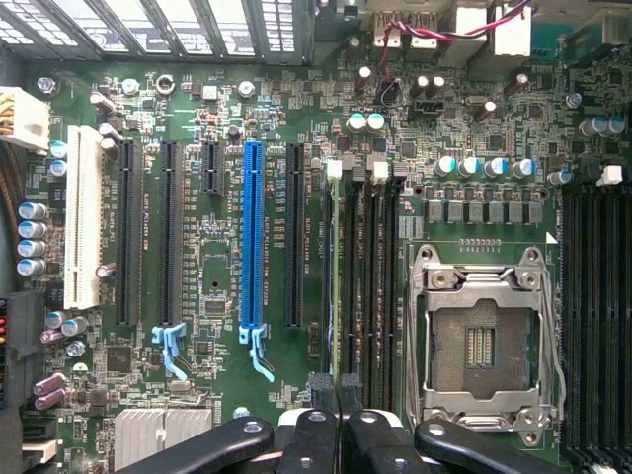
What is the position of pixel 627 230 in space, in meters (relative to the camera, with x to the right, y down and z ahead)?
(0.165, -0.006, 0.203)

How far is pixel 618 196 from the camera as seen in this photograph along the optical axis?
7.80 inches

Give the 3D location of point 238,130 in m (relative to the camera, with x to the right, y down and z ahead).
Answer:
(-0.039, -0.056, 0.197)

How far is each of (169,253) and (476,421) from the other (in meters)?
0.177

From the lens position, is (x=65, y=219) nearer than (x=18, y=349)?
No

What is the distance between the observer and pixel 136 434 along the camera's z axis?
0.187 meters

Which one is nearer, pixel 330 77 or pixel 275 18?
pixel 275 18

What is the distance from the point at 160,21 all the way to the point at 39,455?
0.210 meters

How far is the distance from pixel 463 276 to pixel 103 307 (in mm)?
184

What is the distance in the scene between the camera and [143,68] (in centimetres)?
19.9

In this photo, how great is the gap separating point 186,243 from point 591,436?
0.760 ft

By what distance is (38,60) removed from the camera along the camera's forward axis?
196mm

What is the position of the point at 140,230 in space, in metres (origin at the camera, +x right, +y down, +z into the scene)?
(-0.088, -0.006, 0.196)

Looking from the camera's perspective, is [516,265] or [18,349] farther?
[516,265]

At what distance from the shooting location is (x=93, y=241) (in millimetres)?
190

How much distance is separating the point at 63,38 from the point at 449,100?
0.190 m

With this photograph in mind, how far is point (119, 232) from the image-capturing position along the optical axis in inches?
7.38

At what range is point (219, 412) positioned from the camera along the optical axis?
0.646 feet

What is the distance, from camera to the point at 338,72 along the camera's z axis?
0.662 ft

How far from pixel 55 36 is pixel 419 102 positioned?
6.84 inches

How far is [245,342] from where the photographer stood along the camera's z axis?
0.185m
